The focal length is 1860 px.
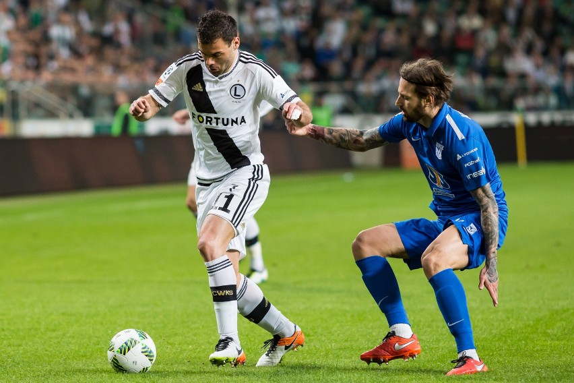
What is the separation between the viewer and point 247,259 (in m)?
22.0

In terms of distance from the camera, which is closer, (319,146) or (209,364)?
(209,364)

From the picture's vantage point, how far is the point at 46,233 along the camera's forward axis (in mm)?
27016

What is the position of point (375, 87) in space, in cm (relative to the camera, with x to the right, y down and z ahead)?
(273, -318, 5716)

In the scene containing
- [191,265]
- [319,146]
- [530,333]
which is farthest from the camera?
[319,146]

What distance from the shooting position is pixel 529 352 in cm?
1206

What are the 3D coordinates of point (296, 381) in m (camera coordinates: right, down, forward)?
(0.06, 1.08, 10.52)

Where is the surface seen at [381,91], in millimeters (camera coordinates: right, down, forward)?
(2908, -3074, 57031)

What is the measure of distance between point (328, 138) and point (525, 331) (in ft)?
7.40

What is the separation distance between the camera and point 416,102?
11.2m

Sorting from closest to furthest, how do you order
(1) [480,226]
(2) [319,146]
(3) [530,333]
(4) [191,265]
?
(1) [480,226] < (3) [530,333] < (4) [191,265] < (2) [319,146]

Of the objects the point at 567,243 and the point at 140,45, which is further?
the point at 140,45

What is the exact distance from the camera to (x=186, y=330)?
46.0 ft

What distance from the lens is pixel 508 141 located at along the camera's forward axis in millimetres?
56719

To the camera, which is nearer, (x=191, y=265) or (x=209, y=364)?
(x=209, y=364)

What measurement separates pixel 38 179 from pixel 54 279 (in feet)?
61.9

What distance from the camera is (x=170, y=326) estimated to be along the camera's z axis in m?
14.3

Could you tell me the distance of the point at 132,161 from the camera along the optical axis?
41.8 meters

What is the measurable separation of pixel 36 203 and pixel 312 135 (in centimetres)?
2389

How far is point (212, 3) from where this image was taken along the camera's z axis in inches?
2429

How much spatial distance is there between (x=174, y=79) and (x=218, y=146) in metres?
0.56

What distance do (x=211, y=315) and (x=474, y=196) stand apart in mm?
4608

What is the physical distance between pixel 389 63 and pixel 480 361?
50.5m
